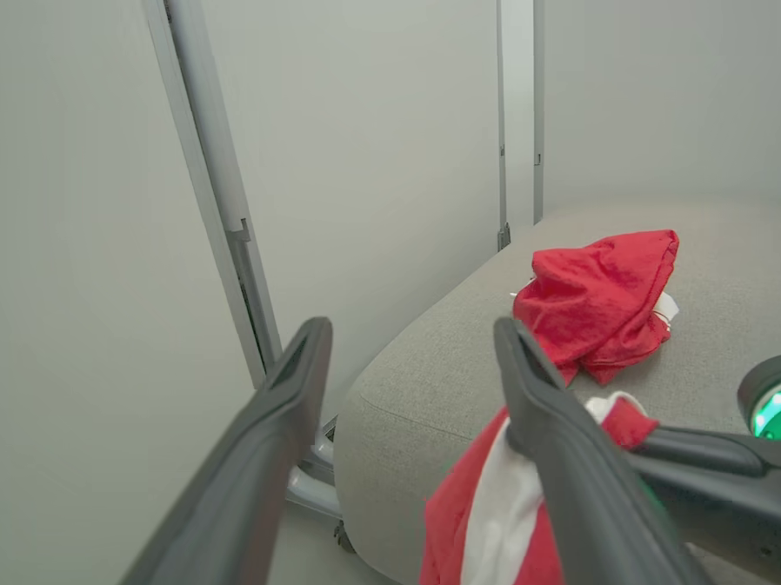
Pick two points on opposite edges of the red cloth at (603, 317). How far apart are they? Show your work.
True size ≈ 13.1 cm
Edge pixels: (589, 245), (615, 373)
Size in pixels = √((615 - 589)² + (373 - 245)²) = 131 px
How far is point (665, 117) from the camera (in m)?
1.133
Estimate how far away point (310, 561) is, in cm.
65.6
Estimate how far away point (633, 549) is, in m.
0.053
